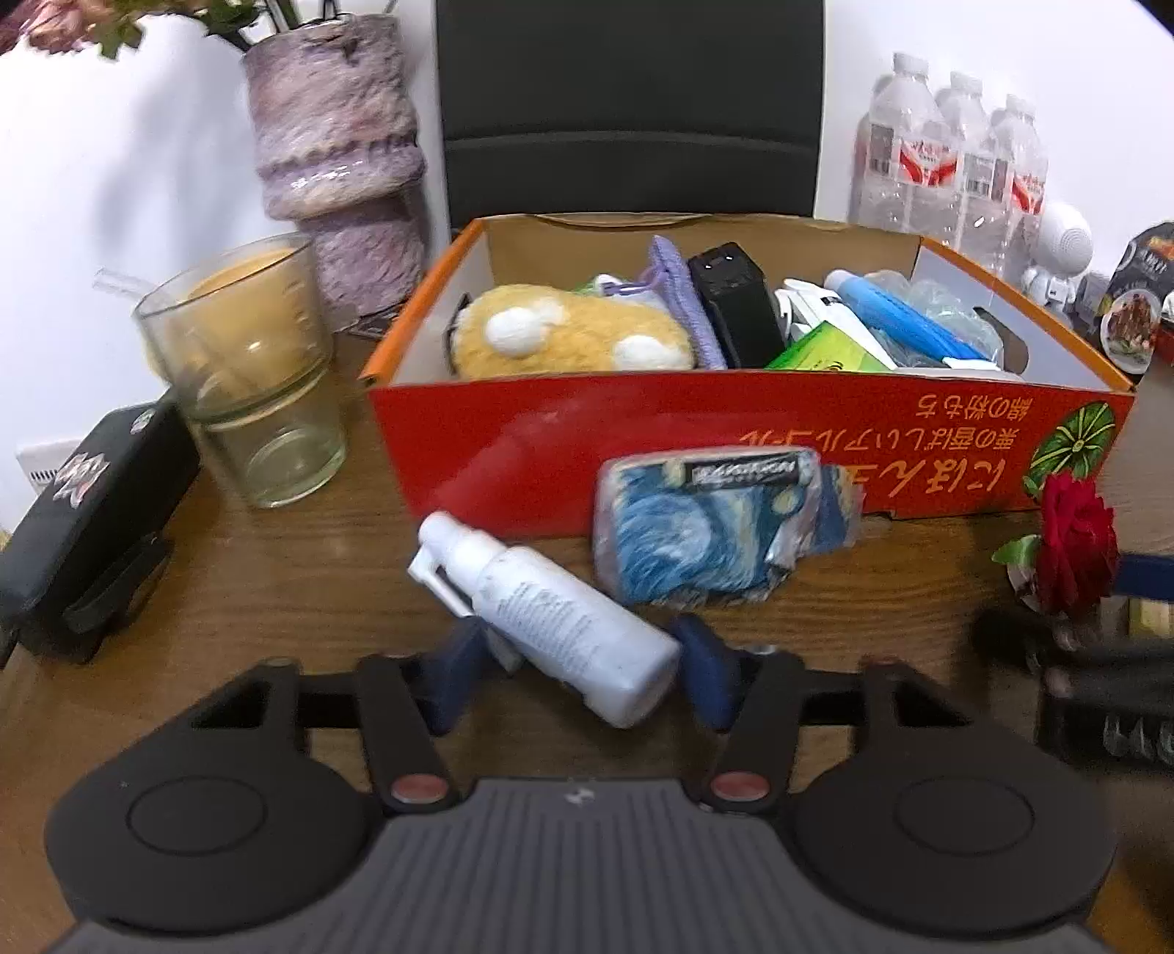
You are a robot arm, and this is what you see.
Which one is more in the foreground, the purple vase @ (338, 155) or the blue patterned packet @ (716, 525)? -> The closer one is the blue patterned packet.
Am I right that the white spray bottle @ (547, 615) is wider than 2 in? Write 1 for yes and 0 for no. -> 0
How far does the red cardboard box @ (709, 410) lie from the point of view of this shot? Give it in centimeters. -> It's roughly 15.7 cm from the lens.
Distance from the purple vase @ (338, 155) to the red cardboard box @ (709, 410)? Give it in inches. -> The distance is about 12.5 in.
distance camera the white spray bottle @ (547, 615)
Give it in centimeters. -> It's 14.6 cm away.
